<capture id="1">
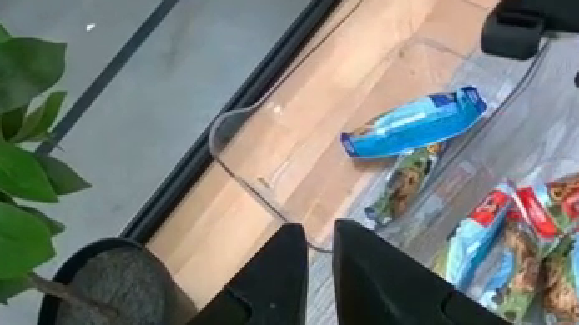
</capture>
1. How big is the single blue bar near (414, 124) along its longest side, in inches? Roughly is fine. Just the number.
5
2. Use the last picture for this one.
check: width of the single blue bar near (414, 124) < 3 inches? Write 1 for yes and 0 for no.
1
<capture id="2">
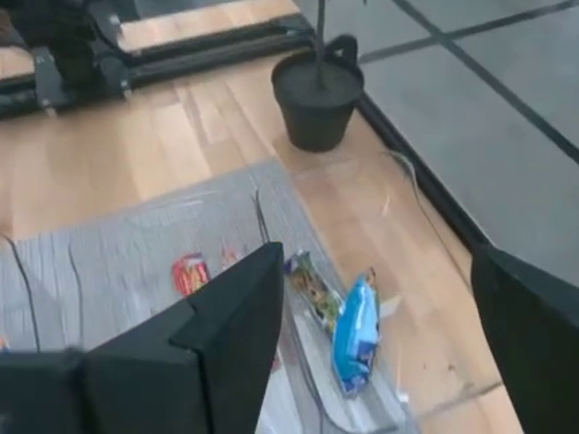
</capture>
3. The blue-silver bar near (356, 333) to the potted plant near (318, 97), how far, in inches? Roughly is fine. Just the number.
12
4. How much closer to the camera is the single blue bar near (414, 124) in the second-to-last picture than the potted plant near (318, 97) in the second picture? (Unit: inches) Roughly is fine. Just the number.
4
